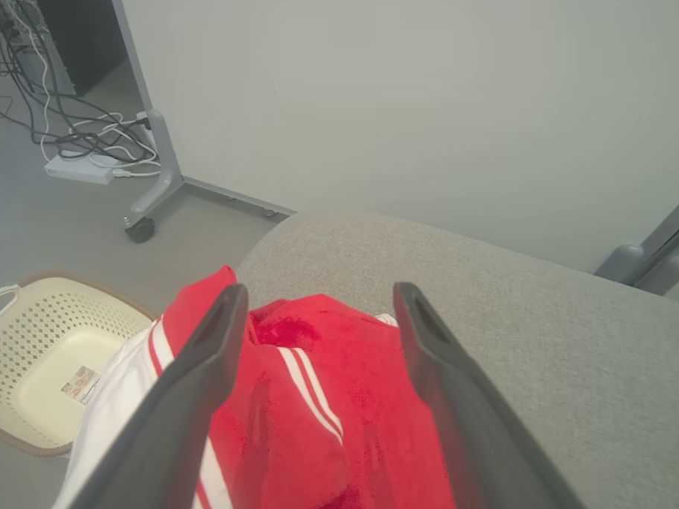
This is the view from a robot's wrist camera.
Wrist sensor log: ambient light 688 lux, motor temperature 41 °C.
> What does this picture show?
A gripper is held over red and white fabric on a grey surface, with a pale basket, a plain panel on wheels and some cables nearby.
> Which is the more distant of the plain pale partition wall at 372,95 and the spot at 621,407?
plain pale partition wall at 372,95
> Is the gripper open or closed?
The gripper is open.
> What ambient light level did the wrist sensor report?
688 lux
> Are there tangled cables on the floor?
Yes, there are.
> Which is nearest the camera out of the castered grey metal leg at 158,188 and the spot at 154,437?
spot at 154,437
